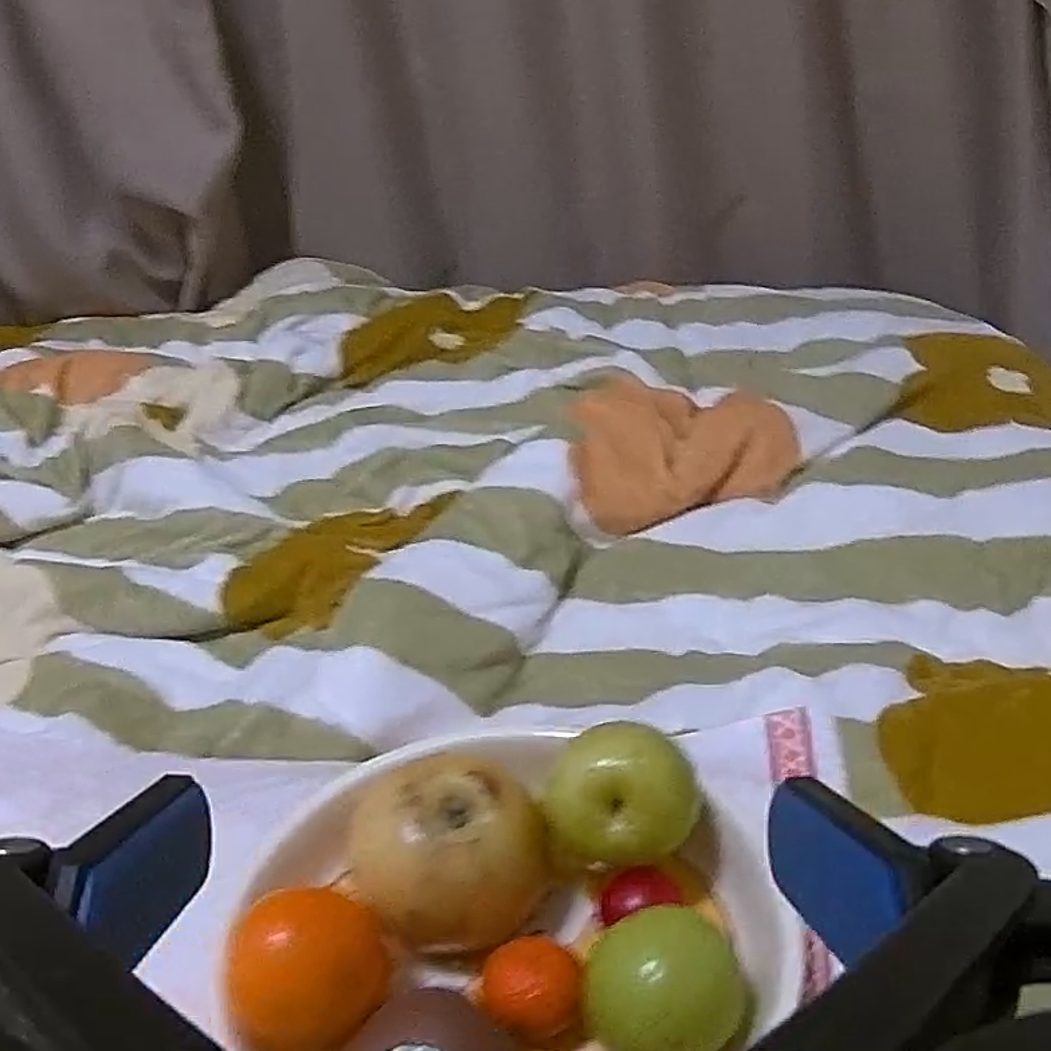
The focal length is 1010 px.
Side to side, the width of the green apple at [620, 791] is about 0.052 meters.
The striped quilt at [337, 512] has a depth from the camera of 0.938 meters.
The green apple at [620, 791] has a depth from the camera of 0.326 meters.
